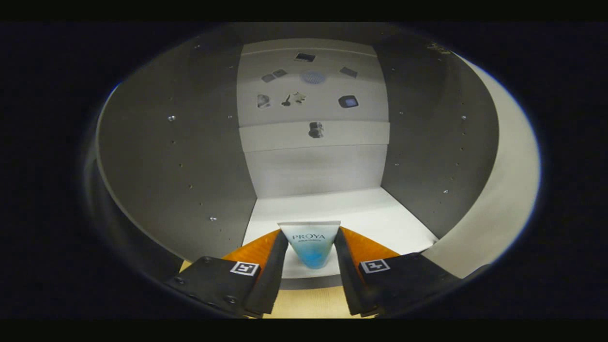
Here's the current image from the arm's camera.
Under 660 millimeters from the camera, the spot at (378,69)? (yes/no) Yes
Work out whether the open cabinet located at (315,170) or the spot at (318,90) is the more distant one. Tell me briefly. Looks like the open cabinet located at (315,170).
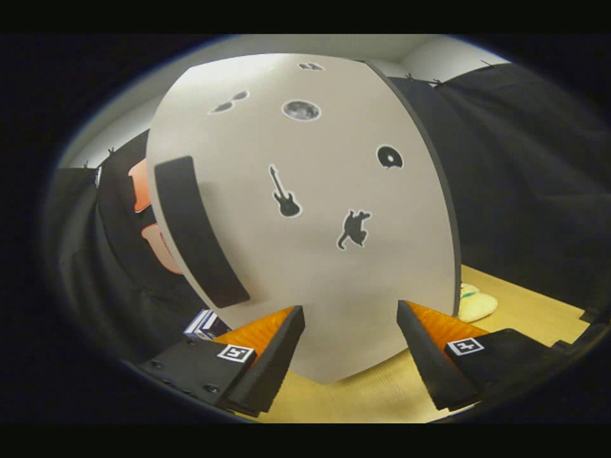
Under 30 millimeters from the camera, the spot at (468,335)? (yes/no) No
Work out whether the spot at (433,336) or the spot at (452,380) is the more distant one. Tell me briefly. Looks like the spot at (433,336).
